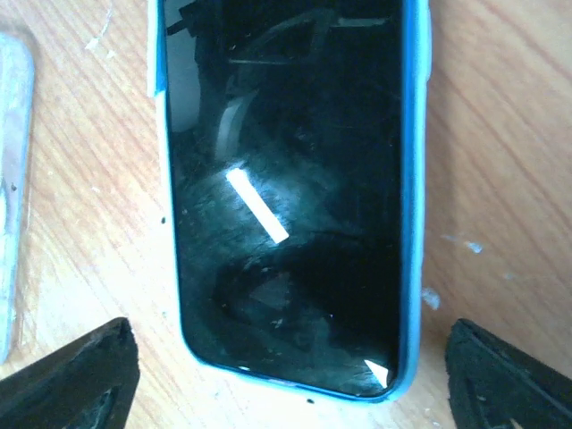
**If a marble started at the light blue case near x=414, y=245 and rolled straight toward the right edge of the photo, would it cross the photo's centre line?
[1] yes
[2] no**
2

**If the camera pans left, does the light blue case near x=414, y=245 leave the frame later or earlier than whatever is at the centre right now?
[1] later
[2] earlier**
2

